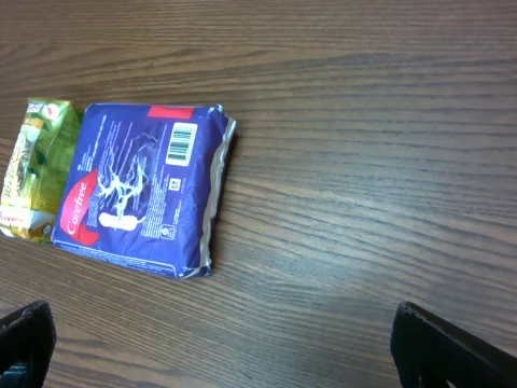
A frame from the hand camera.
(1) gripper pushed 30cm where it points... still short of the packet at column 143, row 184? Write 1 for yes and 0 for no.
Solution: 0
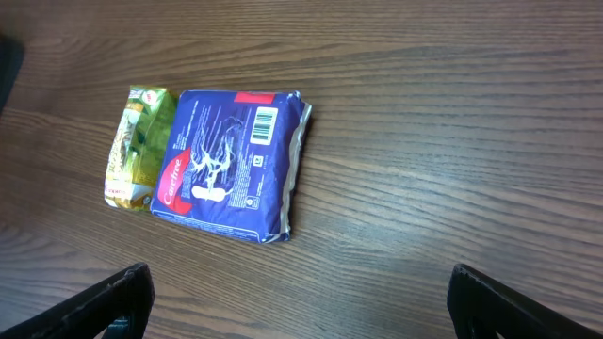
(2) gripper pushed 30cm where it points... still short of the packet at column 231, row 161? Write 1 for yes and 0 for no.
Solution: 0
